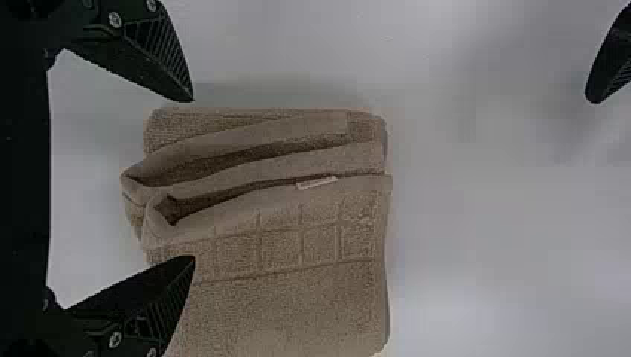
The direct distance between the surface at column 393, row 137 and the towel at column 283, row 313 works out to 163 mm.
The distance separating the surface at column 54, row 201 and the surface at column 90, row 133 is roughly 58 mm.
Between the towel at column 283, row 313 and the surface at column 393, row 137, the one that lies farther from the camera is the surface at column 393, row 137.
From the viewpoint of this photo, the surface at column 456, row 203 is 299 mm away.
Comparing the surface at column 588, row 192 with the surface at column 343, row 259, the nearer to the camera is the surface at column 343, row 259.
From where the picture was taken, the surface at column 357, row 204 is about 232 mm away.
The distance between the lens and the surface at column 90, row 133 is 228 mm.
